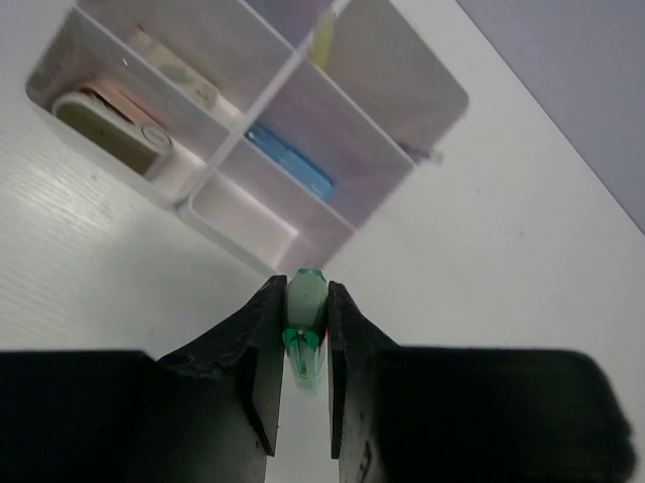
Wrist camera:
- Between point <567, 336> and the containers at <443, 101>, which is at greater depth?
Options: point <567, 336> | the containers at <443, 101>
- point <567, 336>
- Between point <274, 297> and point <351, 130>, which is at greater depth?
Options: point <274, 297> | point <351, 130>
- point <351, 130>
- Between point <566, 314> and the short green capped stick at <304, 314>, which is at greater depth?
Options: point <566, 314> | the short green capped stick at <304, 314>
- point <566, 314>
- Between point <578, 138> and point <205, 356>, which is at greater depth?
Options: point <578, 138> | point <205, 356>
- point <578, 138>
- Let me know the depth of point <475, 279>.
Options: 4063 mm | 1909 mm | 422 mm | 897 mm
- 422 mm
